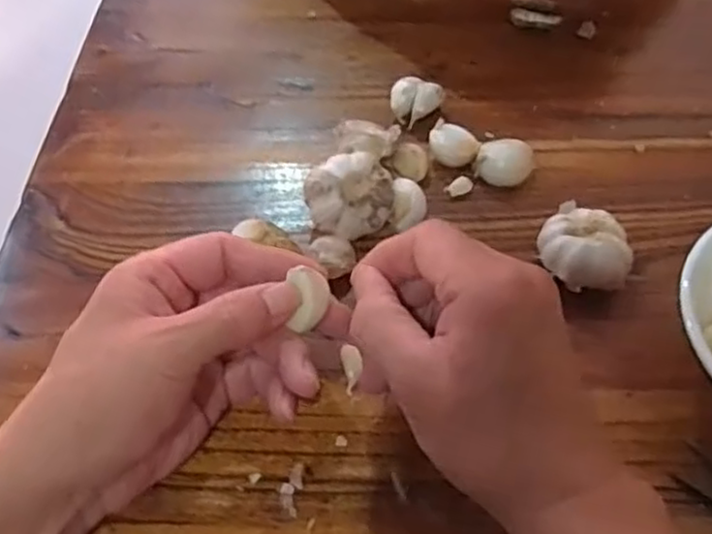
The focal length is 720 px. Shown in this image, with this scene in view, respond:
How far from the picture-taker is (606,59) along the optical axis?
0.529 metres

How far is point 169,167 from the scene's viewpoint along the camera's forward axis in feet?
1.522

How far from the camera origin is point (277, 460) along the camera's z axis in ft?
1.137

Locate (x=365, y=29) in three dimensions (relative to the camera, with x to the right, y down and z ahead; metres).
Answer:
(0.007, -0.184, 0.551)

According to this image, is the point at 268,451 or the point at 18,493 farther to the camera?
the point at 268,451

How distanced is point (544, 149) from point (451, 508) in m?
0.243

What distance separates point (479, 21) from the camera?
21.89 inches

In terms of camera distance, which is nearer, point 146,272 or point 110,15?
point 146,272

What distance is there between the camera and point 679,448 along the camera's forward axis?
352 mm

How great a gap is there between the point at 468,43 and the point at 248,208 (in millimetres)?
225

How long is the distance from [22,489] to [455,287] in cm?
18.4

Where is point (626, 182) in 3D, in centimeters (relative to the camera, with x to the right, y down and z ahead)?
(16.8, -5.3, 45.2)

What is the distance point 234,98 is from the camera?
1.656ft

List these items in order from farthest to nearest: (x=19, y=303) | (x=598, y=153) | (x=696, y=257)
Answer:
(x=598, y=153) → (x=19, y=303) → (x=696, y=257)

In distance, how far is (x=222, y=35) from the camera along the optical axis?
548 millimetres

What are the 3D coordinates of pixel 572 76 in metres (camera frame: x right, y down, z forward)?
(0.156, -0.138, 0.519)

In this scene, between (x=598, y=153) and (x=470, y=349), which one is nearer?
(x=470, y=349)

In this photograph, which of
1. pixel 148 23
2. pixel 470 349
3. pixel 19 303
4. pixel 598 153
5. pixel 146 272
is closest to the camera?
pixel 470 349

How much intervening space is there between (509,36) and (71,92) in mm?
329

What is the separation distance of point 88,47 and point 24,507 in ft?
1.249

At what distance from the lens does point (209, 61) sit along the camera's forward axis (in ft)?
1.744

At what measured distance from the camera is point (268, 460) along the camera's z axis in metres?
0.346

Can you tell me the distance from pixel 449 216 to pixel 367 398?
0.414 ft
